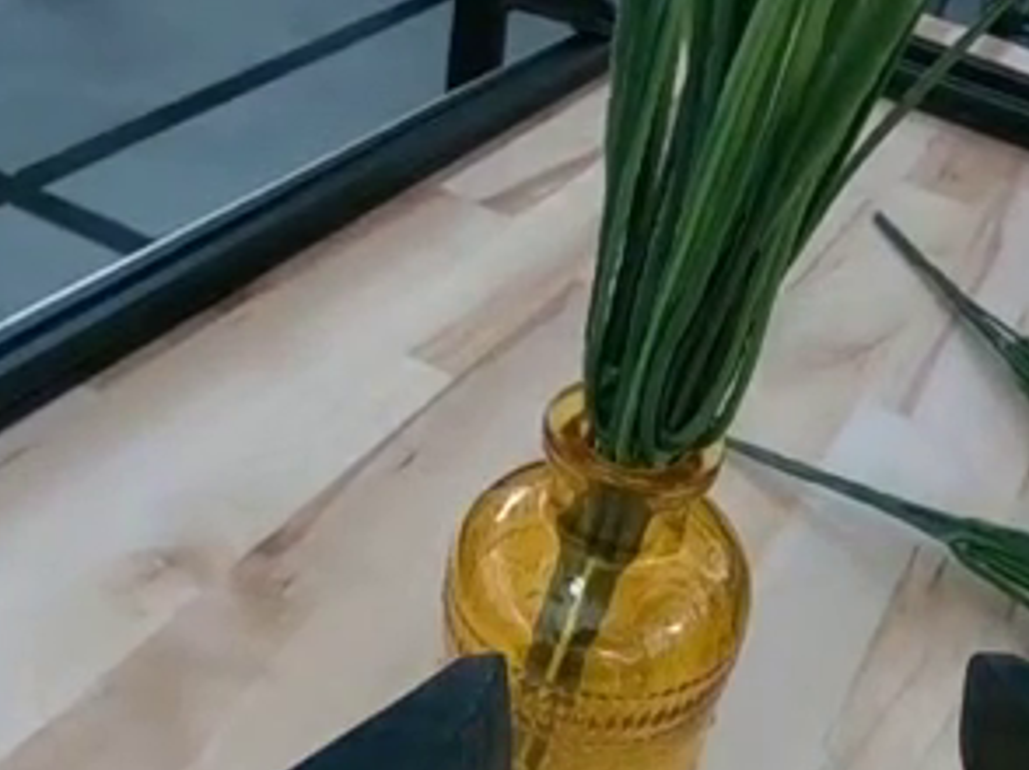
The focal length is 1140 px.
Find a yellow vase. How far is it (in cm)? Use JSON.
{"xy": [596, 579], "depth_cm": 21.8}
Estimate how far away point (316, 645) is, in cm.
32.0
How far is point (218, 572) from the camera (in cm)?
33.3
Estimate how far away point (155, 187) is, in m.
2.06
